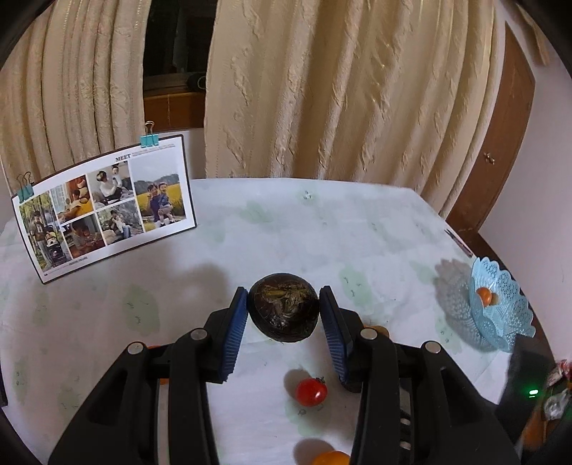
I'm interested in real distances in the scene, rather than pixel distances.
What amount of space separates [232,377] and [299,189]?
0.35 m

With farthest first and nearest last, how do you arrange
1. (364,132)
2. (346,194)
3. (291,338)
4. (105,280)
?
1. (364,132)
2. (346,194)
3. (105,280)
4. (291,338)

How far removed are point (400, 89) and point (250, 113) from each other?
0.55m

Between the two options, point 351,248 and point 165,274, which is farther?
point 351,248

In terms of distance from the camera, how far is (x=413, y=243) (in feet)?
1.25

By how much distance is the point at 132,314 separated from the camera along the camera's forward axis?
7.83 inches

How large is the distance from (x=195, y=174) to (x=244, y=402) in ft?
2.18

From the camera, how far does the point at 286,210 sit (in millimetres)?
390

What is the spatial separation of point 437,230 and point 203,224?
0.51m

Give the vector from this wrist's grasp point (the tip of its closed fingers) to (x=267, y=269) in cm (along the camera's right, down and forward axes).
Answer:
(-2.1, 0.9, 15.6)

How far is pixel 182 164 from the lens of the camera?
27.5 centimetres

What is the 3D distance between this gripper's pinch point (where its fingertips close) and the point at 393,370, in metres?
0.09

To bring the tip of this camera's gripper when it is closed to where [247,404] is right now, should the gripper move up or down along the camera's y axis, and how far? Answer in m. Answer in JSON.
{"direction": "down", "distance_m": 0.120}

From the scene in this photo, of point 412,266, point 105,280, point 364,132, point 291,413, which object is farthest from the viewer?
point 364,132

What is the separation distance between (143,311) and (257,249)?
17.7cm

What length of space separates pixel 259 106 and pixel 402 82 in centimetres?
53.5

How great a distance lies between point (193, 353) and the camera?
0.200ft

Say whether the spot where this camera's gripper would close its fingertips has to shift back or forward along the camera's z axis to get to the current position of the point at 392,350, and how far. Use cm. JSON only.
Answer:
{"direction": "back", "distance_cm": 7.0}

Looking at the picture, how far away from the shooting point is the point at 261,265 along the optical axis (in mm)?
289

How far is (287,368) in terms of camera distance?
0.19 meters

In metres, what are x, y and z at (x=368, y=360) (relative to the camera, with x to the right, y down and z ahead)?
(0.028, 0.042, 0.061)

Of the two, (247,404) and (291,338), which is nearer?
(291,338)

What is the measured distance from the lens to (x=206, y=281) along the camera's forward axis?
0.26m

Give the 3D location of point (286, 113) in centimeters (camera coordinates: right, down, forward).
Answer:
(0.7, -30.2, 48.0)

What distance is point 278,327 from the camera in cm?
10.3

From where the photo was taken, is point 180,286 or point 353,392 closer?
point 353,392

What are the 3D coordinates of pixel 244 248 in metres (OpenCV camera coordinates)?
(-0.056, 0.017, 0.308)
